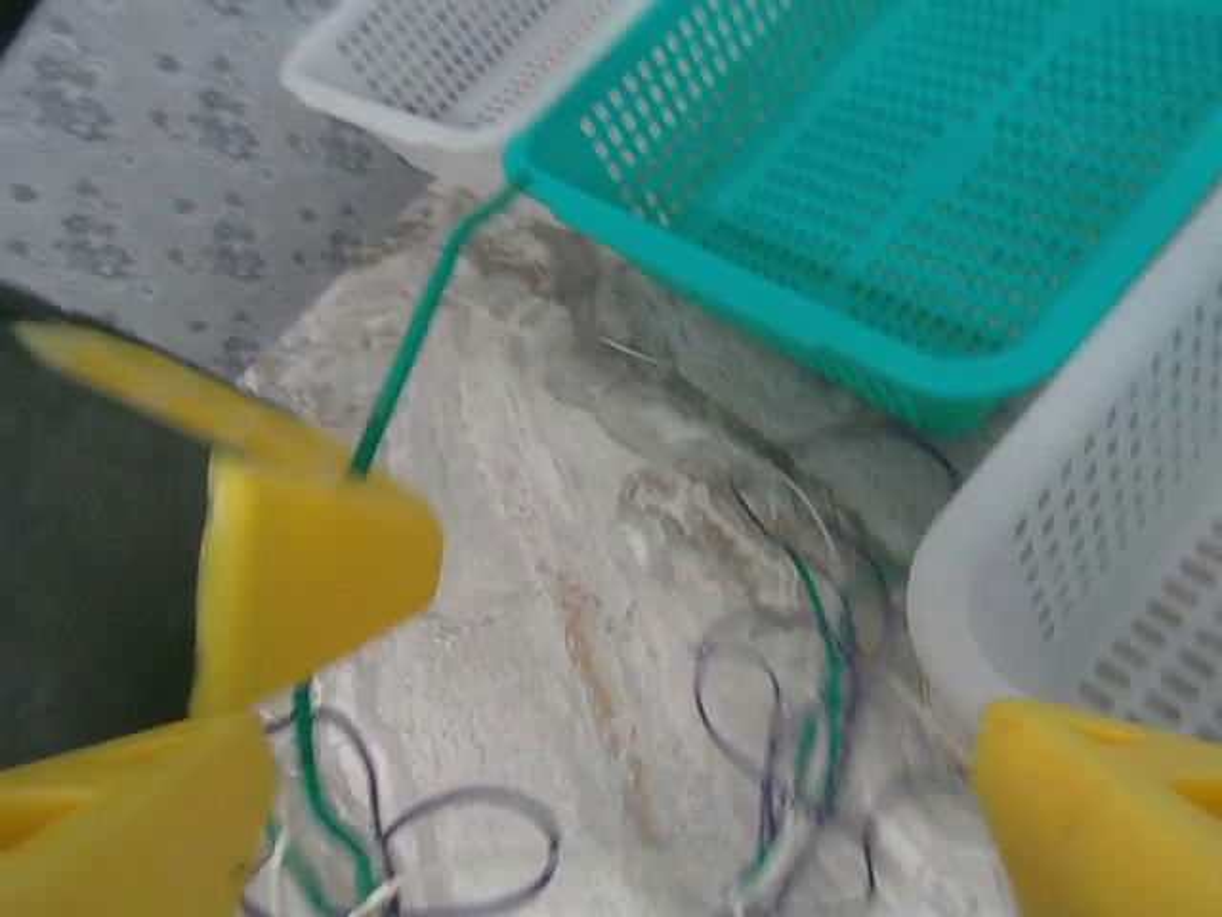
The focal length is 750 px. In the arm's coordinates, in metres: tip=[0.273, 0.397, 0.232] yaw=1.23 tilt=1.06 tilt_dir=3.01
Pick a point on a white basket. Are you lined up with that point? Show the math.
White basket: pixel (1066, 581)
Where the gripper would land if lowered straight down: (834, 865)
Gap right in the image ≈ 0.092 m
Gap up in the image ≈ 0.074 m
Image right, in the arm's axes = (cos(yaw), sin(yaw)) = (cos(1.23), sin(1.23)) = (0.334, 0.942)
Image up, in the arm's axes = (-sin(yaw), cos(yaw)) = (-0.942, 0.334)
Move = gap right × image right + gap up × image up = 0.092 × (0.334, 0.942) + 0.074 × (-0.942, 0.334) = (-0.039, 0.111) m
New position = tip + move = (0.273, 0.397) + (-0.039, 0.111) = (0.234, 0.508) m
Length of the move = √((-0.039)² + 0.111²) = 0.118 m
Lined up (within 0.02 m)? 0.118 ≥ 0.02, so no
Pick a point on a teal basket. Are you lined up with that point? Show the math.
Teal basket: pixel (913, 191)
Where the gripper would land if lowered straight down: (834, 865)
Gap right in the image ≈ 0.093 m
Gap up in the image ≈ 0.297 m
Image right, in the arm's axes = (cos(yaw), sin(yaw)) = (cos(1.23), sin(1.23)) = (0.334, 0.942)
Image up, in the arm's axes = (-sin(yaw), cos(yaw)) = (-0.942, 0.334)
Move = gap right × image right + gap up × image up = 0.093 × (0.334, 0.942) + 0.297 × (-0.942, 0.334) = (-0.249, 0.187) m
New position = tip + move = (0.273, 0.397) + (-0.249, 0.187) = (0.024, 0.584) m
Length of the move = √((-0.249)² + 0.187²) = 0.311 m
Lined up (within 0.02 m)? 0.311 ≥ 0.02, so no
